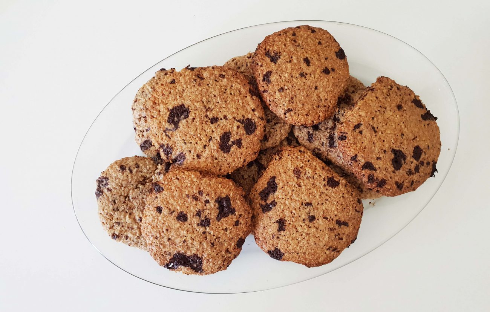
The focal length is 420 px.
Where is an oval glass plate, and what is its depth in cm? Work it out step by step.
Position in the image: (251, 258)
Edge pixels: (77, 217), (454, 100)
Size in pixels = sqrt((454 - 77)^2 + (217 - 100)^2) = 395 px
Physical size: about 28.6 cm
Depth = focal length * physical size / size in pixels = 420 * 28.6 / 395 = 30.4 cm
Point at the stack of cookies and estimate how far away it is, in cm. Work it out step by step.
Position in the image: (264, 155)
Edge pixels: (98, 202), (429, 111)
Size in pixels = sqrt((429 - 98)^2 + (202 - 111)^2) = 343 px
Physical size: about 22.3 cm
Depth = focal length * physical size / size in pixels = 420 * 22.3 / 343 = 27.3 cm
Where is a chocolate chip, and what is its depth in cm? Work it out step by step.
Position in the image: (185, 262)
Edge pixels: (164, 265), (202, 263)
Size in pixels = sqrt((202 - 164)^2 + (265 - 263)^2) = 38 px
Physical size: about 2.5 cm
Depth = focal length * physical size / size in pixels = 420 * 2.5 / 38 = 27.6 cm
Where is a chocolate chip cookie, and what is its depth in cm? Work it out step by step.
Position in the image: (199, 119)
Edge pixels: (133, 110), (262, 127)
Size in pixels = sqrt((262 - 133)^2 + (127 - 110)^2) = 130 px
Physical size: about 8.4 cm
Depth = focal length * physical size / size in pixels = 420 * 8.4 / 130 = 27.1 cm
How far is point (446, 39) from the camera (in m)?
0.34
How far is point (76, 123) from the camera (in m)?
0.35
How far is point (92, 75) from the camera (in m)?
0.35
